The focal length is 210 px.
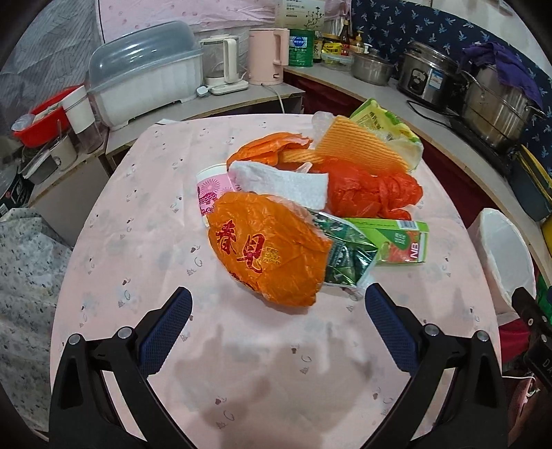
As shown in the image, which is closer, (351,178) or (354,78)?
(351,178)

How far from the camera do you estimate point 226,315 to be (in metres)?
0.198

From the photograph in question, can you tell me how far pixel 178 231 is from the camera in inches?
10.14

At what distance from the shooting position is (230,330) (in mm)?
188

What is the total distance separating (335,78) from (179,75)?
55.9 centimetres

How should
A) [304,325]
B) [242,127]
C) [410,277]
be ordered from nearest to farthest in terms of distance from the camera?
1. [304,325]
2. [410,277]
3. [242,127]

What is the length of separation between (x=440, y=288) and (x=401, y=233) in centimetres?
10.0

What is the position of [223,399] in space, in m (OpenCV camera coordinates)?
(-0.050, 0.163, 0.144)

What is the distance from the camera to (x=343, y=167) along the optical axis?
9.72 inches

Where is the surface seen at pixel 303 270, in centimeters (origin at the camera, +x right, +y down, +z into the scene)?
(2.1, 3.7, 16.7)

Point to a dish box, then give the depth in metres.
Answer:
(144, 79), 0.433 metres

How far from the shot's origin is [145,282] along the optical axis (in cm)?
21.3

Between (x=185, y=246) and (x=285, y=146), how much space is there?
0.187m

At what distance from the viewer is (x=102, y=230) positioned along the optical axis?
0.255 m

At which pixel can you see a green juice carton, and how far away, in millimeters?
(400,241), 222 millimeters

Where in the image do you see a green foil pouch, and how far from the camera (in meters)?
(345, 256), 0.190 meters

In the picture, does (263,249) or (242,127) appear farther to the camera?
(242,127)

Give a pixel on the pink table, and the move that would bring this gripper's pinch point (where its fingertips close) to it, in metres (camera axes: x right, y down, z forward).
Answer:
[144, 241], offset (-0.179, -0.011, 0.117)

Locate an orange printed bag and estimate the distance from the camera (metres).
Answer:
(265, 251), 0.184 metres

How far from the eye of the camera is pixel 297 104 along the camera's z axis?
27.77 inches

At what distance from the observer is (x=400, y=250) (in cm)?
22.2

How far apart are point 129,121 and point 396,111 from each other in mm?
858

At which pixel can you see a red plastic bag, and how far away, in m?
(372, 189), 0.244 m
